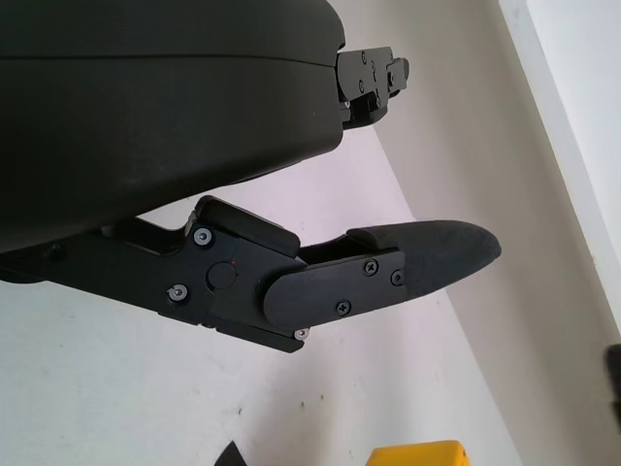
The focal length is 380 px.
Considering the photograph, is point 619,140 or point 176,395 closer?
point 176,395

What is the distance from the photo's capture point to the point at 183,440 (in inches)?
6.53

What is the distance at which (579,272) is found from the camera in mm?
625

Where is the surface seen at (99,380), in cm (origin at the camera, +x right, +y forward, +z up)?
(-7.9, 14.1, -5.6)

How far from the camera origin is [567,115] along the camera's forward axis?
517 millimetres

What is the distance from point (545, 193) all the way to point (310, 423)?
54.3cm

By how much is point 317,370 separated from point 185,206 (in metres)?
0.15

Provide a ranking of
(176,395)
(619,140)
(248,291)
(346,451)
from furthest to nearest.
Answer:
(619,140)
(346,451)
(176,395)
(248,291)

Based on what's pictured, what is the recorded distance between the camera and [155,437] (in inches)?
6.09

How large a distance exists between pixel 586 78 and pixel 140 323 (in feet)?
1.99

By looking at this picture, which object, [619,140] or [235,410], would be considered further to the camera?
[619,140]

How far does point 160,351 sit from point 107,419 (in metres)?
0.04

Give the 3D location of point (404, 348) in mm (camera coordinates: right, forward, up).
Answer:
(107, 433, -134)

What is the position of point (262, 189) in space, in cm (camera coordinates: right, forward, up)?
(-3.7, 29.8, 3.1)

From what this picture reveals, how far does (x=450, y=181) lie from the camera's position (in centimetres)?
63.2

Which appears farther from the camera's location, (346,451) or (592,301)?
(592,301)

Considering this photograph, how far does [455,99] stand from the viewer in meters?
0.59

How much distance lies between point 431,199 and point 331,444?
47.5cm

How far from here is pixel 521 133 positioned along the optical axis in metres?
0.58

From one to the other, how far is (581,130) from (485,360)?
0.43 meters

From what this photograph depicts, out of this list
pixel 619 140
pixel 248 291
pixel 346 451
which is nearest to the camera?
pixel 248 291

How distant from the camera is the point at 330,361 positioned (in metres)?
0.30

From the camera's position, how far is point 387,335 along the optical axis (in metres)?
0.41
